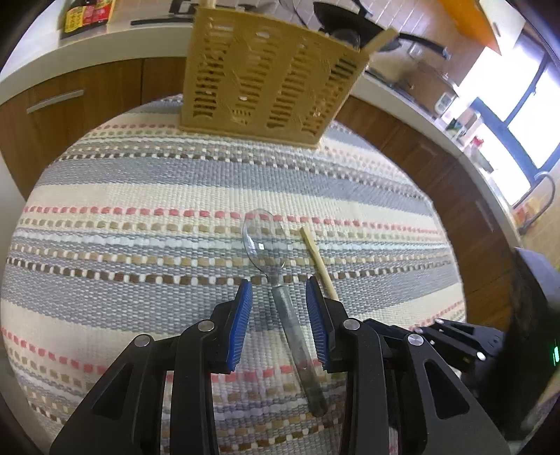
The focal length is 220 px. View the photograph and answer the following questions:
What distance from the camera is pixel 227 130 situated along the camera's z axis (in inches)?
10.69

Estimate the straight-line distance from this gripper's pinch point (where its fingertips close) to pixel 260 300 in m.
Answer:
0.06

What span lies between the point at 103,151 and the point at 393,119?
26.30 inches

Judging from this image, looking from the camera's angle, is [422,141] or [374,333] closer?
[374,333]

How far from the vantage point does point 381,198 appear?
0.33 metres

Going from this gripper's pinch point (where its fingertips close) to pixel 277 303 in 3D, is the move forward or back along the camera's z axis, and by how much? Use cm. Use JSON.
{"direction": "forward", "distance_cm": 5.5}

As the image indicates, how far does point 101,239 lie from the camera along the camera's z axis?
6.13 inches

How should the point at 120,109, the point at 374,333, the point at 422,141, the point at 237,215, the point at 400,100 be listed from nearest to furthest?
the point at 374,333
the point at 237,215
the point at 120,109
the point at 400,100
the point at 422,141

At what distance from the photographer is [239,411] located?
12.6 cm

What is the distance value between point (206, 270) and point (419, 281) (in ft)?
0.97

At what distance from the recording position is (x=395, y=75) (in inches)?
33.97

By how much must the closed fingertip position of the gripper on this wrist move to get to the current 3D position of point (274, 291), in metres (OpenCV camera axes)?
(-0.003, 0.019, 0.061)

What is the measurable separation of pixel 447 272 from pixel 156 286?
454mm

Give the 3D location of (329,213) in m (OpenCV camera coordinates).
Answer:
(0.064, -0.025, 0.268)

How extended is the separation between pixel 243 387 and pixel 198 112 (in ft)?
1.01

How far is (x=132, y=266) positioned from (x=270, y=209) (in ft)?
0.51

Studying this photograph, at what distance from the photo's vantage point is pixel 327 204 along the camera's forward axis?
0.902 feet

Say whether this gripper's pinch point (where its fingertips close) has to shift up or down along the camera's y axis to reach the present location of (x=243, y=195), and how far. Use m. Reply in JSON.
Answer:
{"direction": "up", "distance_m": 0.077}

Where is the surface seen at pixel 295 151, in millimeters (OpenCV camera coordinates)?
(25, -123, 310)

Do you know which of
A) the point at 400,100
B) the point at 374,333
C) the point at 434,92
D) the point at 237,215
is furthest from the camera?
the point at 434,92

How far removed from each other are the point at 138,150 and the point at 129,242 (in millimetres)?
129

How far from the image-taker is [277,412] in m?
0.13

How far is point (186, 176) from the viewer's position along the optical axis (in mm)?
222

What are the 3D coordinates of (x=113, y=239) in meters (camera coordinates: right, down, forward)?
(-0.155, 0.007, 0.161)

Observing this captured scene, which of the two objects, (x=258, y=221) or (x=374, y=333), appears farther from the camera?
(x=258, y=221)

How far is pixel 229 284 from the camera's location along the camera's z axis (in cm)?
18.2

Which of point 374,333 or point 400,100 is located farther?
point 400,100
